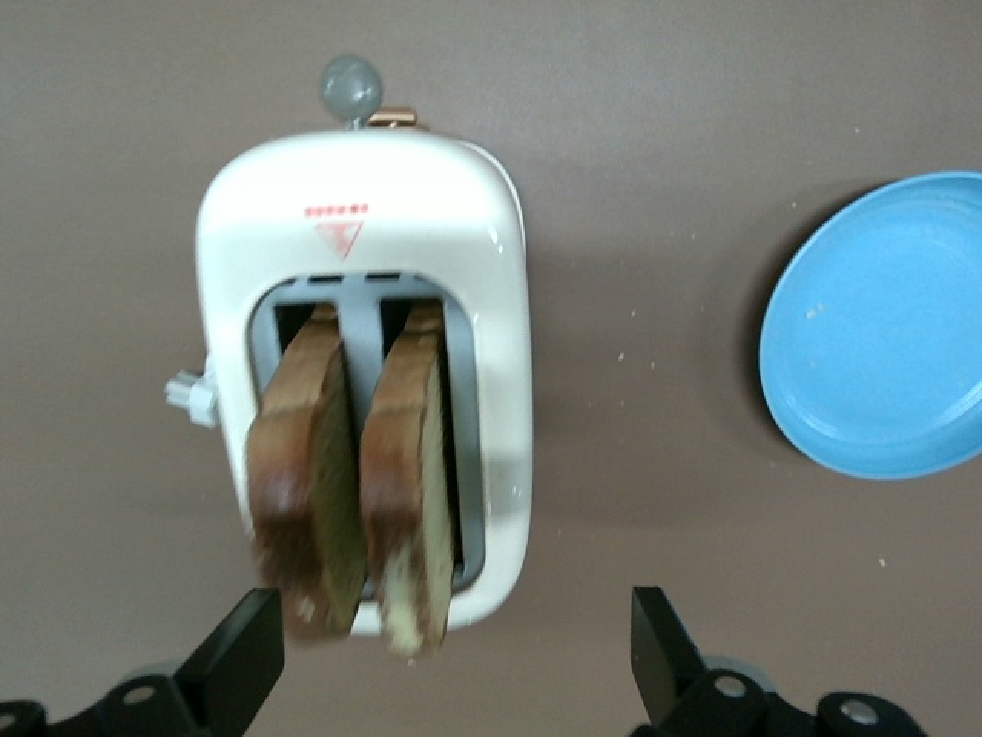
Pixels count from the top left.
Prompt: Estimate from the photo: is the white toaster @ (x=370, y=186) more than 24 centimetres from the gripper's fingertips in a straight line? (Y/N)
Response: N.

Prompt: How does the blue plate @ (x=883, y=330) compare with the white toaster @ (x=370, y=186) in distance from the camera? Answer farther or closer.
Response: farther

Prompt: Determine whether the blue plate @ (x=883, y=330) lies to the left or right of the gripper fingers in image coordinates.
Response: right

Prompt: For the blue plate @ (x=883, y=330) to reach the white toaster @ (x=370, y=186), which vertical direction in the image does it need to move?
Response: up

